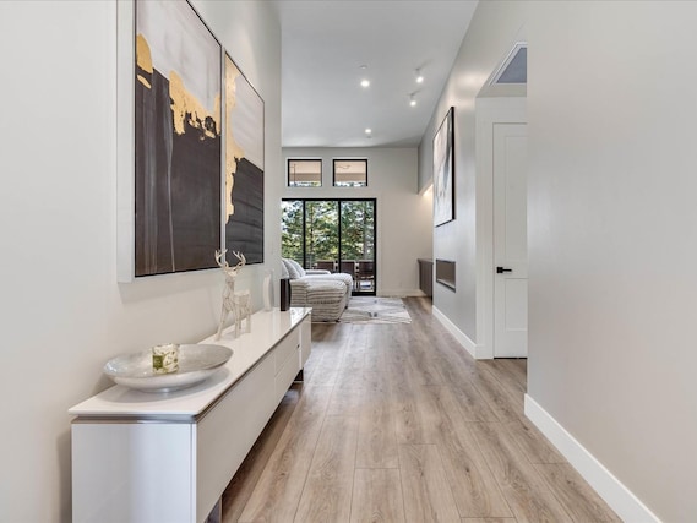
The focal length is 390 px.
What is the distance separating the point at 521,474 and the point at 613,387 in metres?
0.57

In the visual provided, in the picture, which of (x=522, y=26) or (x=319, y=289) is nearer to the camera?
(x=522, y=26)

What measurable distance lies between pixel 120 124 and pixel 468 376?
280cm

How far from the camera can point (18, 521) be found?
1.05 m

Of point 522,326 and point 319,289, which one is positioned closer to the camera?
point 522,326

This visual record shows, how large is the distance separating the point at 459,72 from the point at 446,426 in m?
3.69

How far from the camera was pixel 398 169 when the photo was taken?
8.57 metres

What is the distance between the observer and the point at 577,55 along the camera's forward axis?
173 cm

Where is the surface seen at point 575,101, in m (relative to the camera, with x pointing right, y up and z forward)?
(1.06, 0.75, 1.76)

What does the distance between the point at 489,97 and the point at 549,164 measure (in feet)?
5.85

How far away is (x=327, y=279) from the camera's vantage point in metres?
5.91

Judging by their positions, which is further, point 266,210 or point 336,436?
point 266,210

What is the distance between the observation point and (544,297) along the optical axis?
210cm

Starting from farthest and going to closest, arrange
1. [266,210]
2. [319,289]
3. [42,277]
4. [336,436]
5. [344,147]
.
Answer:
1. [344,147]
2. [319,289]
3. [266,210]
4. [336,436]
5. [42,277]

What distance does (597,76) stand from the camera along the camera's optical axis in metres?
1.57

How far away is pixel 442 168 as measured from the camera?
5225mm

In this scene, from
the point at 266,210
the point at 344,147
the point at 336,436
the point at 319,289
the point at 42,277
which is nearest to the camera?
the point at 42,277

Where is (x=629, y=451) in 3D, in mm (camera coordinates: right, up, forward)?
(1027, -695, 1376)

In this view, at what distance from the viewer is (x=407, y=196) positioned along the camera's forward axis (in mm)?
8550

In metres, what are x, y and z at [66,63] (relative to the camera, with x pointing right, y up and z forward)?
(-0.84, 0.60, 1.19)

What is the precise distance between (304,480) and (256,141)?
7.39ft

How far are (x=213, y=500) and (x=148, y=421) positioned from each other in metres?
0.36

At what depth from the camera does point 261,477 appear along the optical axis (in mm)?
1702
